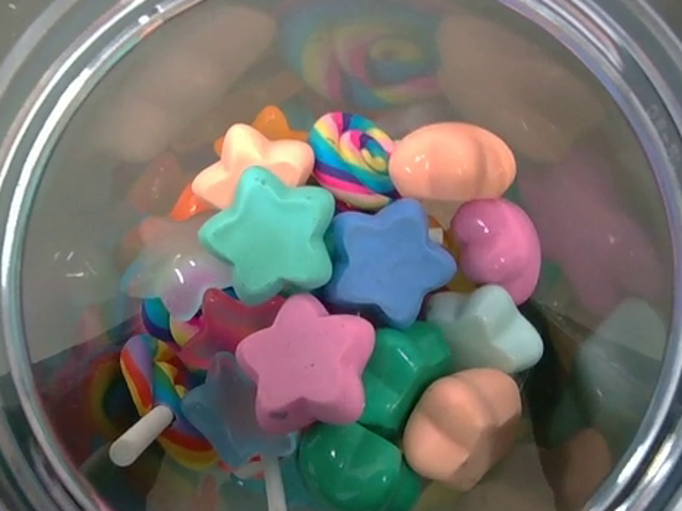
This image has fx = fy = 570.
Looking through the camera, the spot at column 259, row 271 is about 0.085m away.
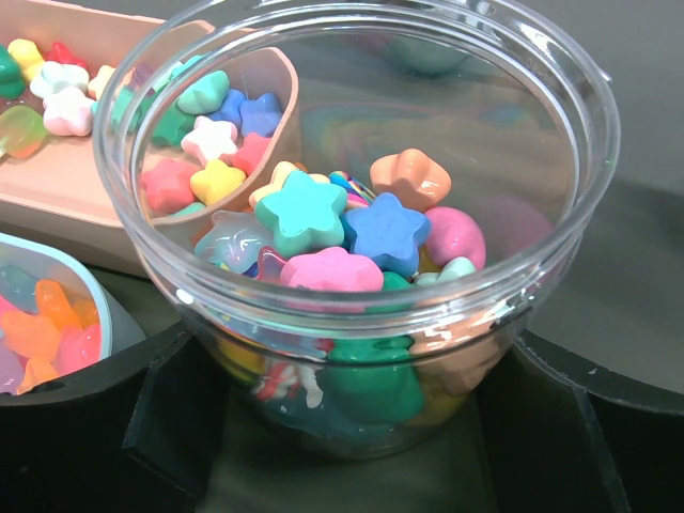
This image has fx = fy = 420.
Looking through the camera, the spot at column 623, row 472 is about 0.061m away.
